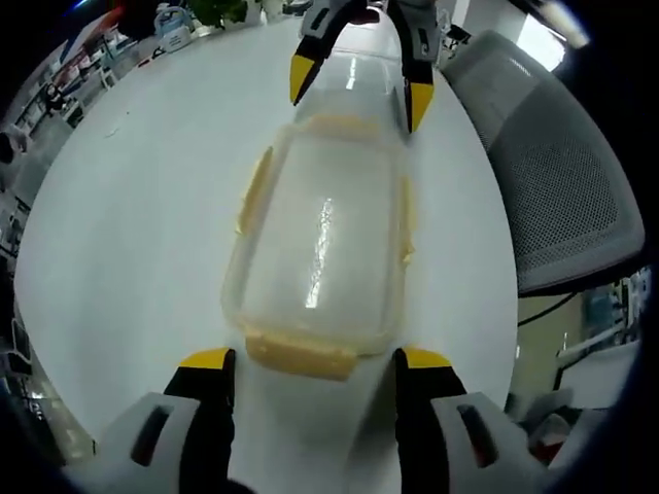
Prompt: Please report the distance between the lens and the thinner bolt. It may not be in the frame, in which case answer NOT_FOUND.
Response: NOT_FOUND

Prompt: Where in the image do you see the near-end yellow latch, and how far from the camera (in cm)? It may not be in the frame, in which case answer NOT_FOUND.
Response: (299, 355), 12.2cm

Prompt: Work out how far point (246, 318) is from the camera's viewpoint.
Response: approx. 13.0cm

Prompt: How much distance separates the camera from point (447, 311)?
Response: approx. 13.3cm

